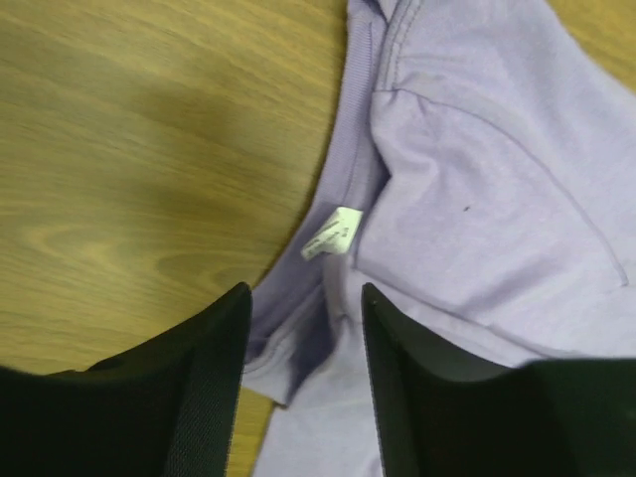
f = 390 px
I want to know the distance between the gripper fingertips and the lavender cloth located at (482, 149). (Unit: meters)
approx. 0.13 meters
